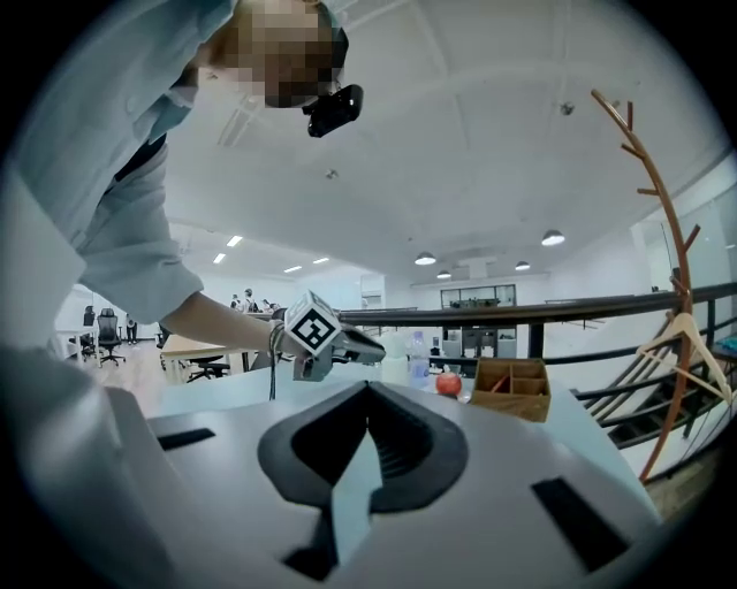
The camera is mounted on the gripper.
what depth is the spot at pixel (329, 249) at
3793 mm.
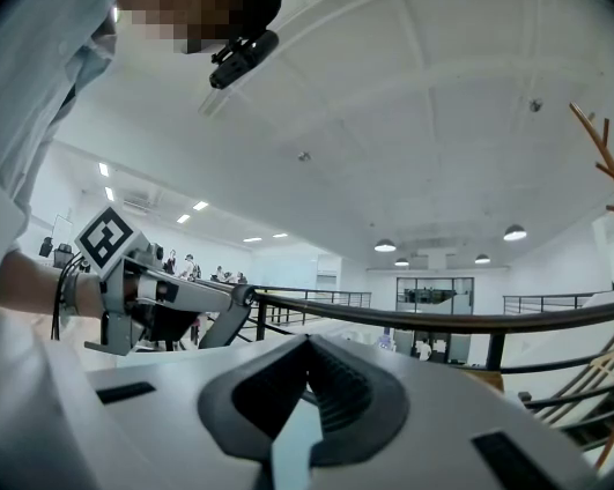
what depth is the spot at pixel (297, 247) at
6070 mm.
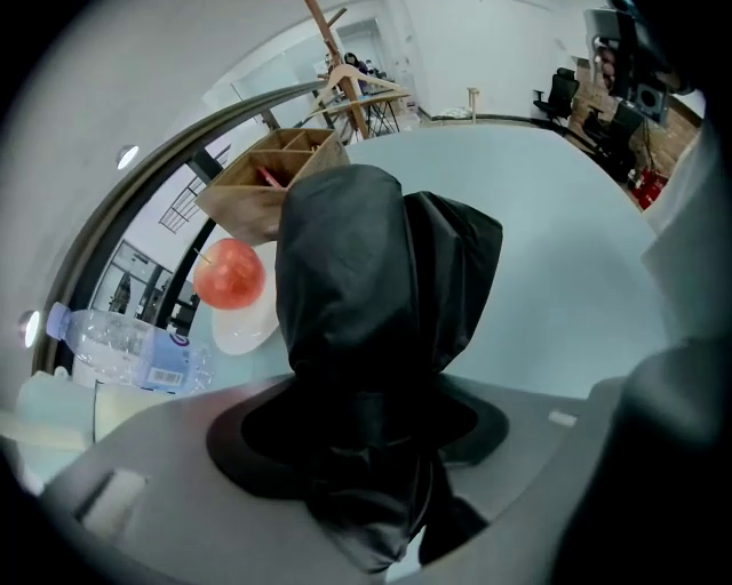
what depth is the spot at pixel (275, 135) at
231 mm.
